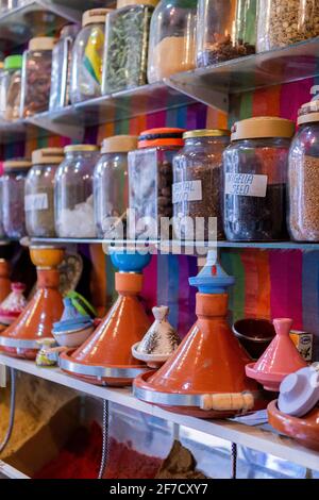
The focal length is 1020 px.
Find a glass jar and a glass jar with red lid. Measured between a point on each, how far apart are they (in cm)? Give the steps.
Glass jar: pixel (256, 180), depth ≈ 199.8 cm
Glass jar with red lid: pixel (152, 182), depth ≈ 225.0 cm
Offset across the image ≈ 20.6 cm
Depth offset = 225.0 - 199.8 = 25.2 cm
Straight-line distance = sqrt(offset across the image^2 + depth offset^2) = sqrt(20.6^2 + 25.2^2) = 32.5 cm
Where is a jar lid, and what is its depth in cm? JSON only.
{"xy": [263, 128], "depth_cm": 201.4}
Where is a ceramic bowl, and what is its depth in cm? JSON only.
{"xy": [72, 336], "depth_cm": 235.4}
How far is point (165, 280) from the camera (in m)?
2.585
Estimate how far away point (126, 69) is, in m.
2.398
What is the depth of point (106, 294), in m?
2.755
